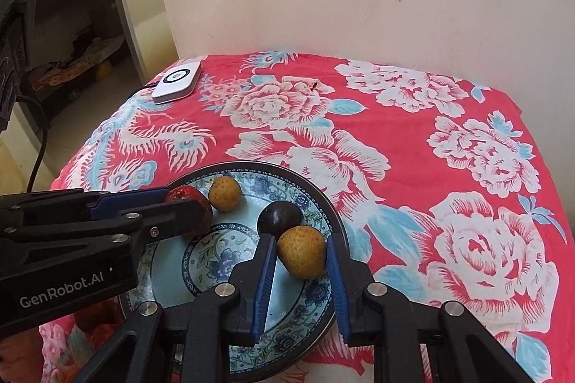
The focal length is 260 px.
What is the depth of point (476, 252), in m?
0.138
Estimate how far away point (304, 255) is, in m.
0.115
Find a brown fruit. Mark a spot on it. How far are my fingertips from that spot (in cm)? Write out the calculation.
Where the fingertips would meet: pixel (305, 246), depth ≈ 12.9 cm
Brown fruit: pixel (301, 247), depth ≈ 11.7 cm
Forward = object depth − fingertip depth = 11.7 − 12.9 = -1.2 cm
Right of the fingertips ≈ -0.2 cm
Down from the fingertips ≈ -0.3 cm
Total distance = √(forward² + right² + down²) = √((-1.2)² + (-0.2)² + (-0.3)²) = 1.3 cm
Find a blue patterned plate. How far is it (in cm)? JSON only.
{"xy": [176, 268], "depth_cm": 14.2}
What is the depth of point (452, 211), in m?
0.163
